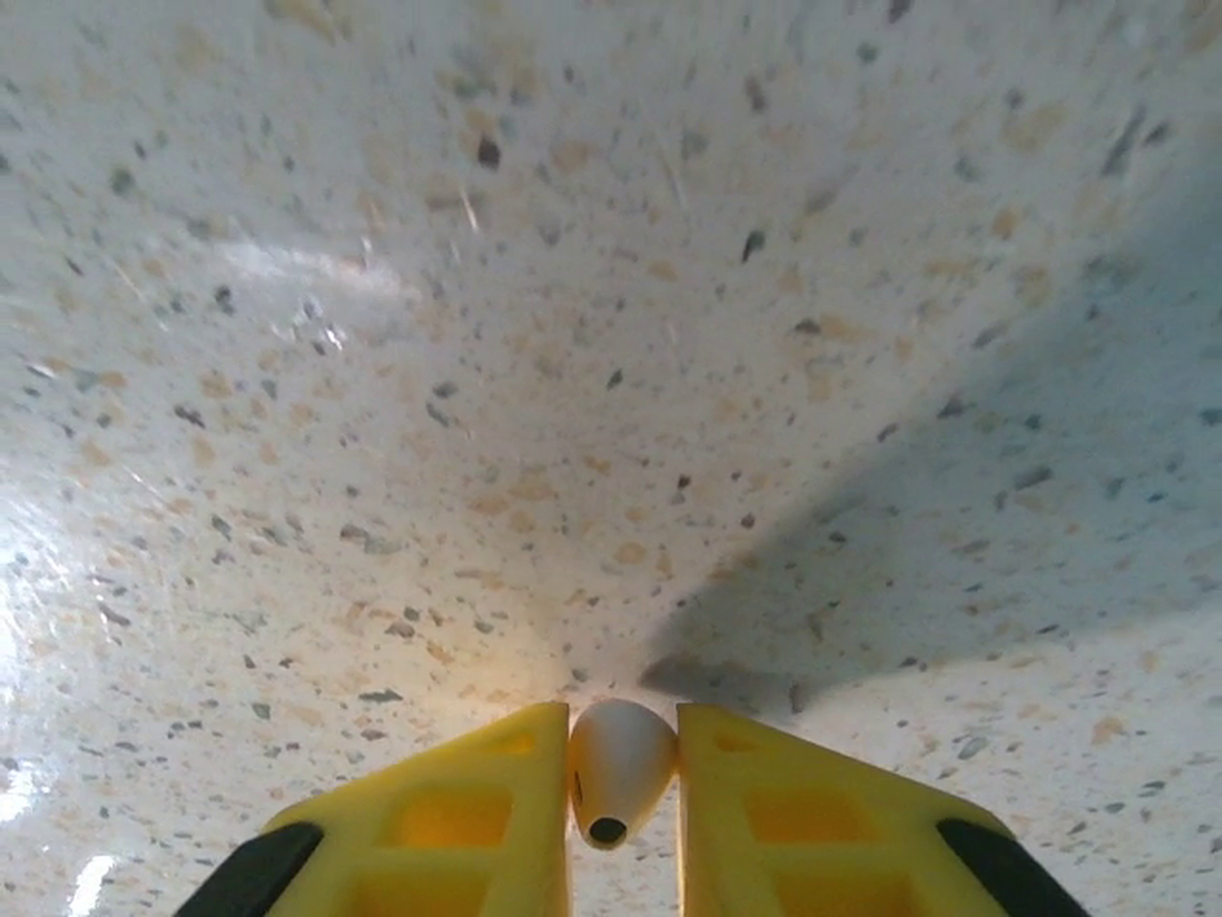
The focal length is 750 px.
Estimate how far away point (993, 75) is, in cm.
5.2
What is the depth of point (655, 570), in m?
0.082
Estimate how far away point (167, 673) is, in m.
0.098
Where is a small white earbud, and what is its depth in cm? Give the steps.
Pixel: (621, 763)
Edge pixels: (622, 700), (622, 841)
Apparent span = 841 - 700 = 141 px
Actual span ≈ 1.6 cm
Depth = focal length · actual span / apparent span = 750 · 1.6 / 141 = 8.5 cm
